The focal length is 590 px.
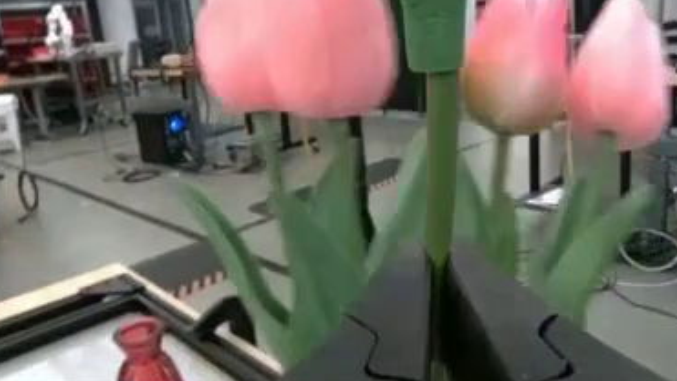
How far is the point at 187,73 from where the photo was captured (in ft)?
16.66

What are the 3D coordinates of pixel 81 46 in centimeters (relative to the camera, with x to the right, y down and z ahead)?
(-232.1, -131.2, 542.7)

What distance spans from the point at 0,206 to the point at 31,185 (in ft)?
1.11

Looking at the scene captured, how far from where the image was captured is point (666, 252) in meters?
2.56

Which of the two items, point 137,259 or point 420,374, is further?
point 137,259

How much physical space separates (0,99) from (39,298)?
17.459 feet

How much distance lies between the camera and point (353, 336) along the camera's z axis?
0.07 meters

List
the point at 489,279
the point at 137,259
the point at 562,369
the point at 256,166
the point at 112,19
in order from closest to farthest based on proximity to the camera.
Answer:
the point at 562,369
the point at 489,279
the point at 137,259
the point at 256,166
the point at 112,19

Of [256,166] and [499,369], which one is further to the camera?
[256,166]

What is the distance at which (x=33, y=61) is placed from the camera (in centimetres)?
542.0

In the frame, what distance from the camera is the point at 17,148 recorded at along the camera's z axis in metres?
5.44

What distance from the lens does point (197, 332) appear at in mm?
614

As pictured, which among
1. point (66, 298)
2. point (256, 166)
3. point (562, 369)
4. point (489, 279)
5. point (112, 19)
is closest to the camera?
point (562, 369)

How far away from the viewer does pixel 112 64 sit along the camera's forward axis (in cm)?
555.4

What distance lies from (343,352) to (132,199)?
4.34m

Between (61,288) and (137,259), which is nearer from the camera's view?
(61,288)

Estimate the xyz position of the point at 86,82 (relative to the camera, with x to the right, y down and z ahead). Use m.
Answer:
(-2.377, -1.028, 5.697)

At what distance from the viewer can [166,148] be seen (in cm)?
489.8

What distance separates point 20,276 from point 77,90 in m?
2.97

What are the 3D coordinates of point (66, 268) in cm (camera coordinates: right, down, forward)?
(-137.3, 39.3, 309.4)

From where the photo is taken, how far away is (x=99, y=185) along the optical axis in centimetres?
462.5

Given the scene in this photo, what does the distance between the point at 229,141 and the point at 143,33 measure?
4.342 feet

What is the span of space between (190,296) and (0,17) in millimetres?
4054
